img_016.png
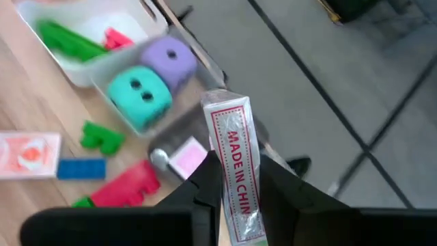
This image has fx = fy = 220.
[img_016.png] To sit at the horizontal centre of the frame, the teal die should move right.
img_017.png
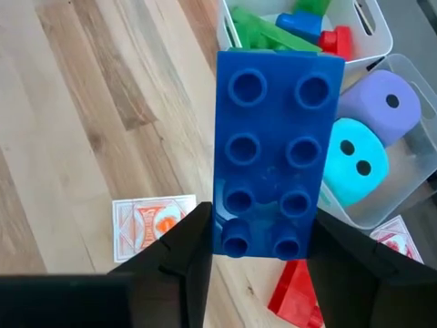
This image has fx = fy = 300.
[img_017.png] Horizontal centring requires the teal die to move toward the left.
